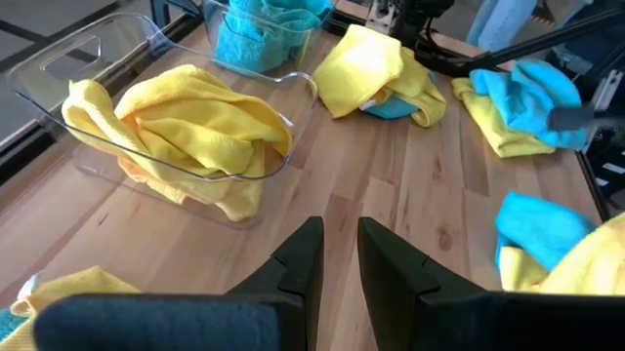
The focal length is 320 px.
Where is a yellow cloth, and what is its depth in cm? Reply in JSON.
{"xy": [200, 127], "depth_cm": 31.6}
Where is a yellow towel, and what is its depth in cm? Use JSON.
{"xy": [513, 142], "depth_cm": 51.2}
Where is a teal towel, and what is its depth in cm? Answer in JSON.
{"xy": [543, 228], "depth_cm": 35.2}
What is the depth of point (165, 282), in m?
0.29
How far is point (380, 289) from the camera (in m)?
0.08
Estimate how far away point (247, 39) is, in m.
0.45
